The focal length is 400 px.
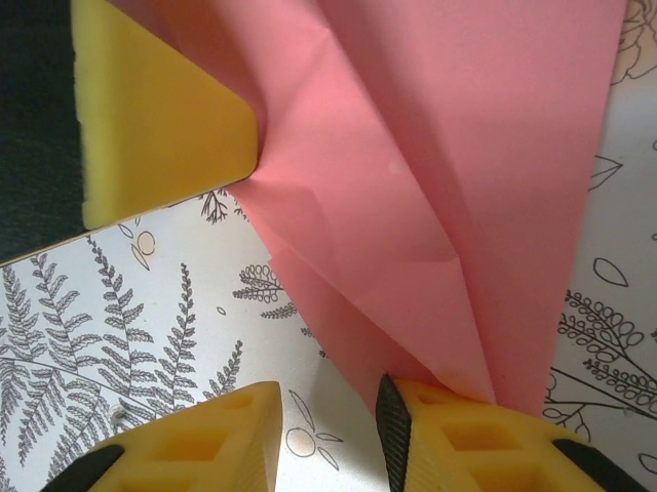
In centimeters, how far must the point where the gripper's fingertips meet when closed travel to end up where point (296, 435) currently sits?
2.1

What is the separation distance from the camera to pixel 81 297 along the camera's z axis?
0.135 metres

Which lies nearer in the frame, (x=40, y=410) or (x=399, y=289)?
(x=399, y=289)

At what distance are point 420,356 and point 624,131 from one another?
5.8cm

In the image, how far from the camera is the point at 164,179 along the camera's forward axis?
70mm

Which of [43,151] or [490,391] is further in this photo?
[490,391]

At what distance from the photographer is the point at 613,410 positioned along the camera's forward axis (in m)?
0.077

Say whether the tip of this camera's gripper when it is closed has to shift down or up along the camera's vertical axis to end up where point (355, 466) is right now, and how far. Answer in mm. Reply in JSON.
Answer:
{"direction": "down", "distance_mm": 19}

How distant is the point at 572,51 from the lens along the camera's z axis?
7.6cm

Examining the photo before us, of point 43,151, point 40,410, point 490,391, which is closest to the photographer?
point 43,151

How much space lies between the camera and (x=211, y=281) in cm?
11.3

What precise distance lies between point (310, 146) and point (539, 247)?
53 mm

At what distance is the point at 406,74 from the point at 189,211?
70mm

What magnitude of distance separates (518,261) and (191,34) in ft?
0.308

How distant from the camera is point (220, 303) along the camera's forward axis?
0.112 metres

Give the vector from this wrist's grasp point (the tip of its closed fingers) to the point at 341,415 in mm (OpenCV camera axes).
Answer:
(1, 7, 6)

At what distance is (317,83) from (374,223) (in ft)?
0.111

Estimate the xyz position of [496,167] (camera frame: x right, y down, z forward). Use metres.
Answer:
(0.033, -0.016, 0.080)

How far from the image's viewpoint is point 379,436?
0.317ft

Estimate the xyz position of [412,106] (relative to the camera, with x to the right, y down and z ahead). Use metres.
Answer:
(0.017, -0.030, 0.085)

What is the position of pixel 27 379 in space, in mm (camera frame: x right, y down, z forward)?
(-115, 51, 149)

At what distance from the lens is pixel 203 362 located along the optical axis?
116mm

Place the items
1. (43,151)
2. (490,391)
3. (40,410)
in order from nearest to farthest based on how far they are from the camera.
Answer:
1. (43,151)
2. (490,391)
3. (40,410)

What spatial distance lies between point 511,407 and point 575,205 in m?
0.043

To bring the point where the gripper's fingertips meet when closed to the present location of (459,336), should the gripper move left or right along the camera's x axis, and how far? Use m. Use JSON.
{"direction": "right", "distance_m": 0.025}

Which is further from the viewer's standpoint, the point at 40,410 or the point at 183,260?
the point at 40,410

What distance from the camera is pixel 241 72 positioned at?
95 mm
